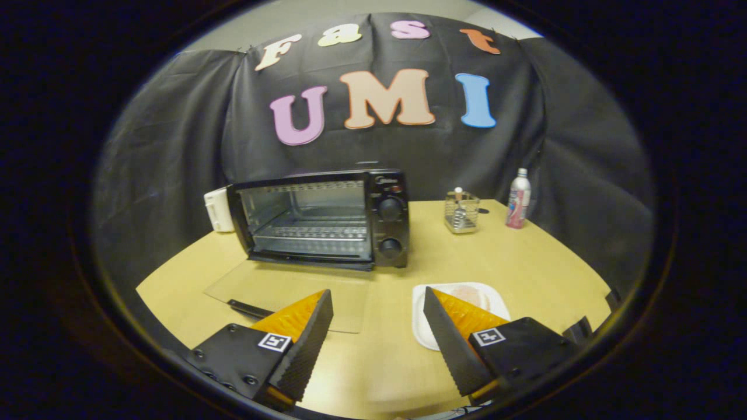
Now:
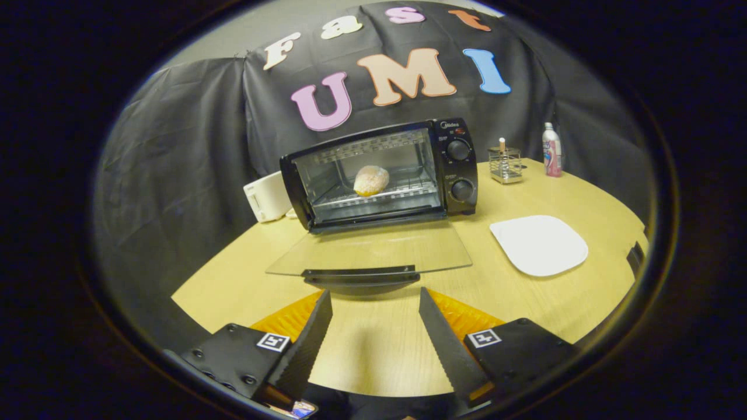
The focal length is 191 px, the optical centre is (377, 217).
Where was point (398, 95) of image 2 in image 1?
[371, 120]
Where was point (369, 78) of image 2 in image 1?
[347, 96]
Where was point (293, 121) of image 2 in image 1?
[267, 130]
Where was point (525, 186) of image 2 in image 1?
[477, 238]
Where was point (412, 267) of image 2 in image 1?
hidden
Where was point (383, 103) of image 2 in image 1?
[354, 126]
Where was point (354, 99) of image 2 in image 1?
[328, 117]
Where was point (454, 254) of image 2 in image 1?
[364, 312]
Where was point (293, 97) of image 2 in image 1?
[272, 105]
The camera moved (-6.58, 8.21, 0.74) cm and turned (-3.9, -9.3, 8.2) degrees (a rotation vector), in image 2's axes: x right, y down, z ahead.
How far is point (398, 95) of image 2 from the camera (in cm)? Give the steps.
Same point in image 1: (371, 120)
Lens distortion: too large to triangulate
Estimated depth ≈ 61.9 cm
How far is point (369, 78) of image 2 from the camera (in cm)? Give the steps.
Same point in image 1: (347, 96)
Lens distortion: too large to triangulate
Estimated depth ≈ 58.7 cm
